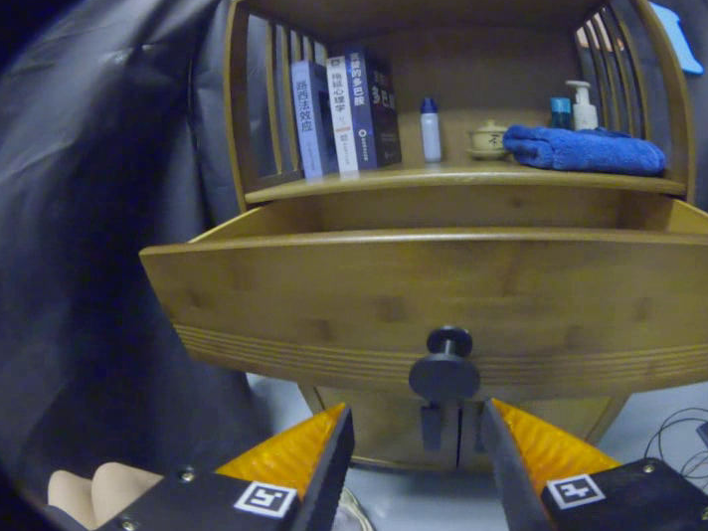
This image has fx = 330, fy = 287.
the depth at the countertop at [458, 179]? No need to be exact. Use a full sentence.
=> From where the picture was taken, the countertop at [458, 179] is about 31 cm away.
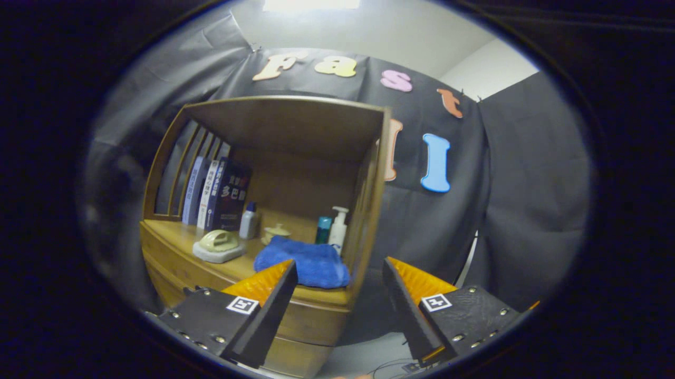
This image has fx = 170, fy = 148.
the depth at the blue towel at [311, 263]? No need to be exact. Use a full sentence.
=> From where the picture was taken, the blue towel at [311, 263] is about 27 cm away.
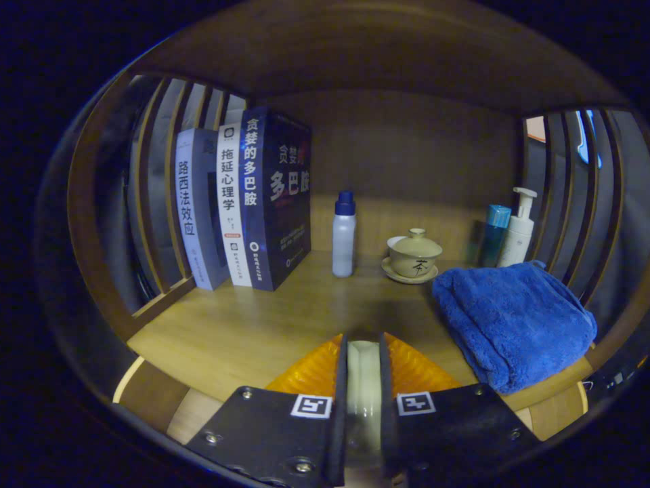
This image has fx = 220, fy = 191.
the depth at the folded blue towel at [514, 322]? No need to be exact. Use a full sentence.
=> From where the picture was taken, the folded blue towel at [514, 322] is about 12 cm away.
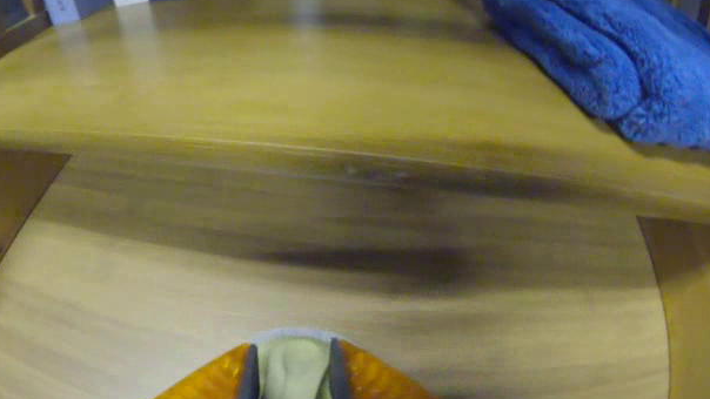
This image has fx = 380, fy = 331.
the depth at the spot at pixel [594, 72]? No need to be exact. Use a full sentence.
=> From where the picture was taken, the spot at pixel [594, 72] is about 12 cm away.
